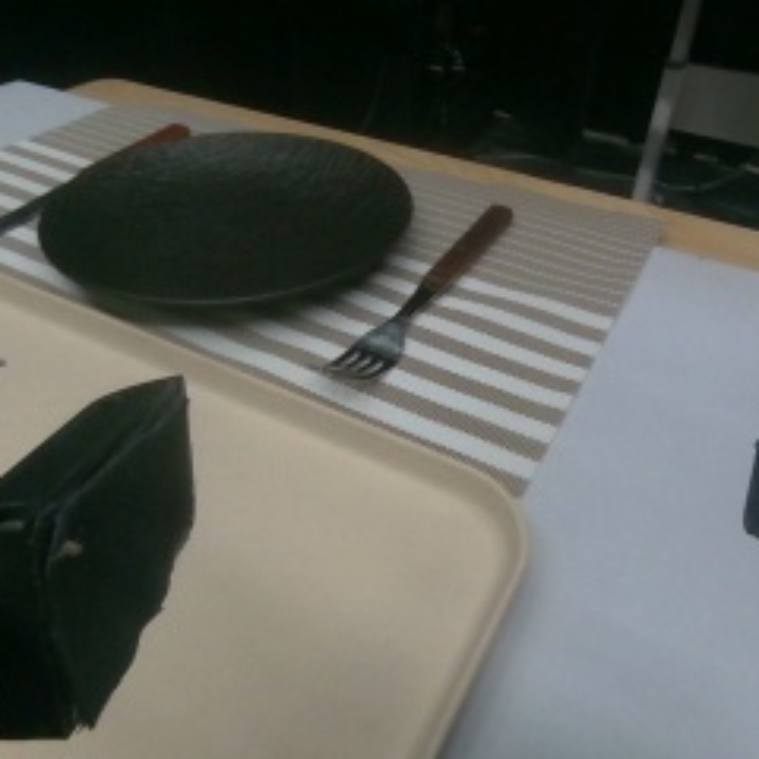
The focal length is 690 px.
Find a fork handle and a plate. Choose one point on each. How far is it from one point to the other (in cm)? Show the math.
Fork handle: at (482, 232), depth ≈ 40.3 cm
Plate: at (241, 216), depth ≈ 41.5 cm
Difference across the image ≈ 14.4 cm
Depth difference = 41.5 - 40.3 = 1.2 cm
Total distance = sqrt(difference across the image^2 + depth difference^2) = sqrt(14.4^2 + 1.2^2) = 14.4 cm
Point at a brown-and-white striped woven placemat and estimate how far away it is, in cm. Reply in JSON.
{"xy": [472, 396], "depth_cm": 30.8}
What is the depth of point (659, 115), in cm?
159.0
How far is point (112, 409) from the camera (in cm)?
8.2
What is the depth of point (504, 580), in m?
0.228
